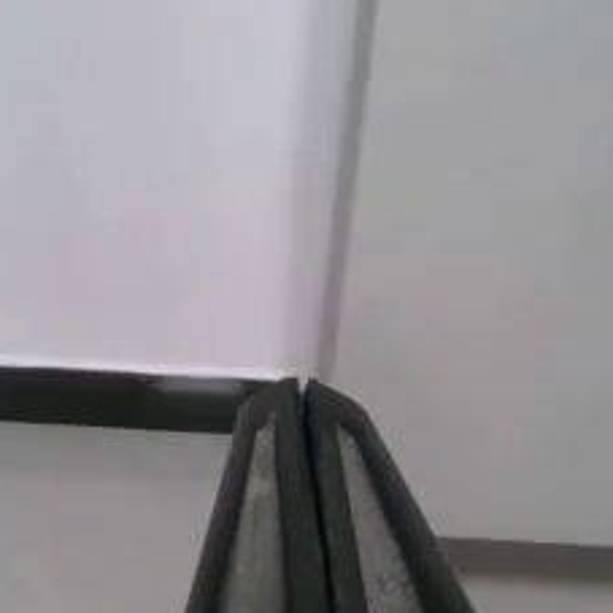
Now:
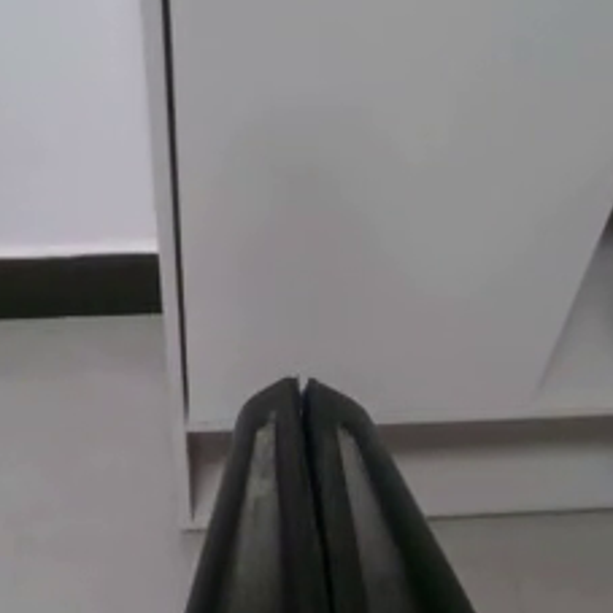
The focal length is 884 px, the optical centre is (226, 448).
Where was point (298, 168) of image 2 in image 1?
[439, 307]
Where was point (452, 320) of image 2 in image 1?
[557, 450]
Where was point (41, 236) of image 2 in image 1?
[183, 357]
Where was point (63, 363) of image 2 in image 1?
[188, 470]
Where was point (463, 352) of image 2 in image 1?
[564, 481]
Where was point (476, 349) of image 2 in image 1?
[577, 480]
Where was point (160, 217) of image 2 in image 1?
[320, 337]
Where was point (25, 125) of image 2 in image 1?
[186, 262]
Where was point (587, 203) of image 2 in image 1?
out of view
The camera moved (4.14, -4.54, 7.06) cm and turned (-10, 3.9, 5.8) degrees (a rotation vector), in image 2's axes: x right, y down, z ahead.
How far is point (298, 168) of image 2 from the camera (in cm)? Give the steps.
In image 1: (439, 307)
Lens distortion: small
Without the rotation = (439, 307) rotated by (10, -3.9, -5.8) degrees = (361, 127)
Shift in x = 361 - 298 = 63 px
Pixels from centre = 361 - 226 = 135 px
Depth = (focal length × move right - pixels from centre × move ahead) / shift = (884 × 4.14 - 135 × 7.06) / 63 = (3659.76 - 953.1) / 63 = 2706.66 / 63 = 43.0 cm
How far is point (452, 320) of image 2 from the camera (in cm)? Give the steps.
In image 1: (557, 450)
Lens distortion: small
Without the rotation = (557, 450) rotated by (10, -3.9, -5.8) degrees = (486, 266)
Shift in y = 266 - 320 = -54 px
Pixels from centre = 266 - 448 = -182 px
Depth = (focal length × move down - pixels from centre × move ahead) / shift = (884 × (-4.54) - (-182) × 7.06) / (-54) = (-4013.36 - (-1284.92)) / (-54) = -2728.44 / (-54) = 50.5 cm
